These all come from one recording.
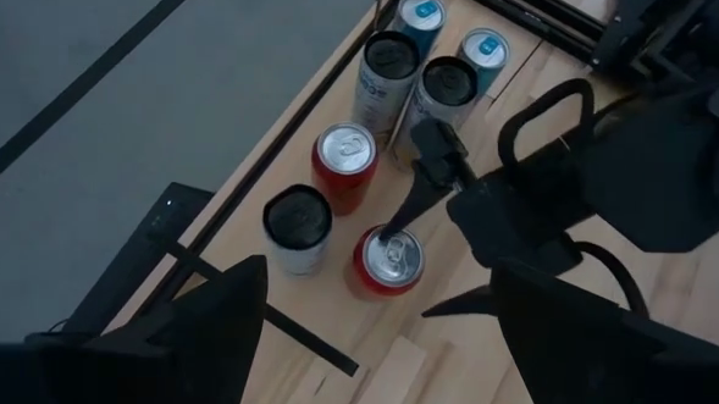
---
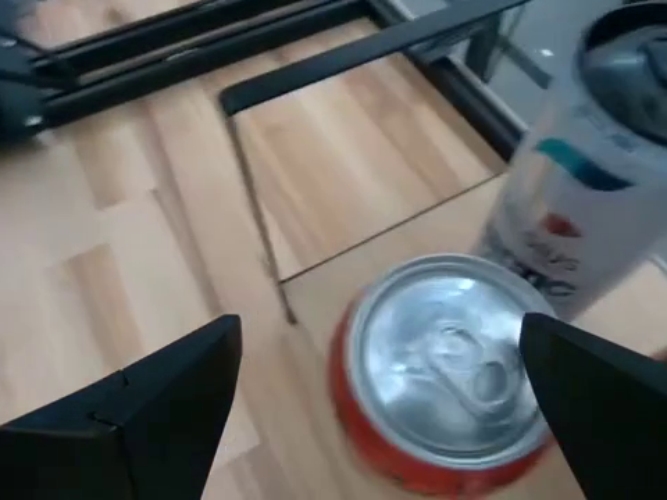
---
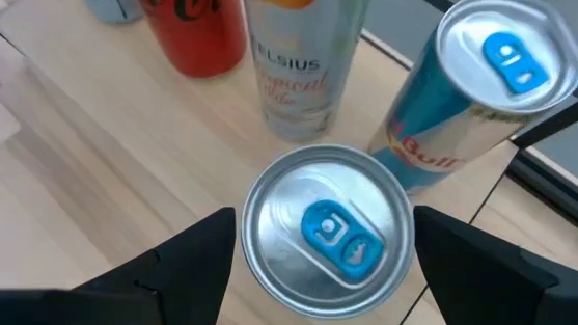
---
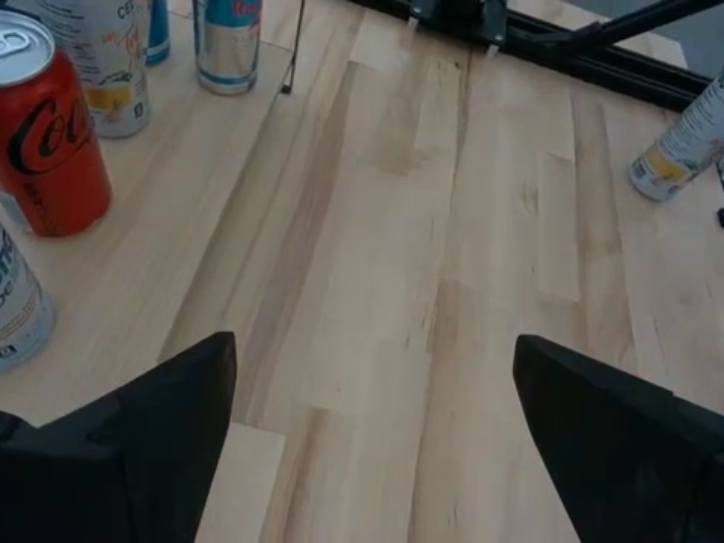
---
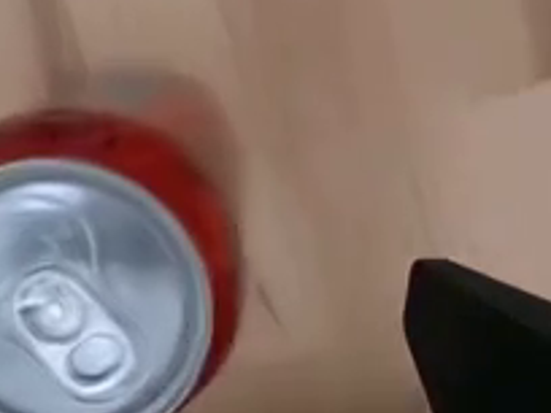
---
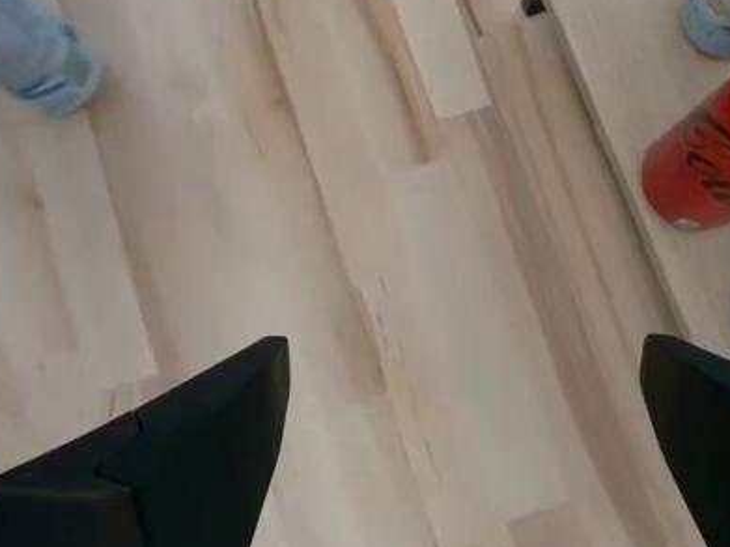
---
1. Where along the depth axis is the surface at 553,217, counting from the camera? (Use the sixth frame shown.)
Around 0.4 meters.
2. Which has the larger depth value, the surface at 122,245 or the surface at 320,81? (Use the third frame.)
It's the surface at 122,245.
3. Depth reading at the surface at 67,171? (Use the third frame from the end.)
0.3 meters from the camera.
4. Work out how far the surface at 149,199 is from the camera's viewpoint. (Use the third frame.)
The surface at 149,199 sits about 0.3 meters away.
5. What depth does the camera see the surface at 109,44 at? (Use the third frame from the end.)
It's 0.3 meters away.
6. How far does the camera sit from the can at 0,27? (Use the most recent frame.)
Maybe 0.3 meters.
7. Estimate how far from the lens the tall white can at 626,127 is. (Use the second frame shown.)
Approximately 0.1 meters.
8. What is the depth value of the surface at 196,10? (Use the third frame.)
0.2 meters, roughly.
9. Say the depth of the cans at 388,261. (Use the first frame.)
Around 0.3 meters.
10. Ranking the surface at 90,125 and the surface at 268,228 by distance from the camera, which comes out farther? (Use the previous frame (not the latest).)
The surface at 268,228 is farther.
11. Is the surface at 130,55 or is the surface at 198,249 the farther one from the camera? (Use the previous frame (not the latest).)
Probably the surface at 130,55.
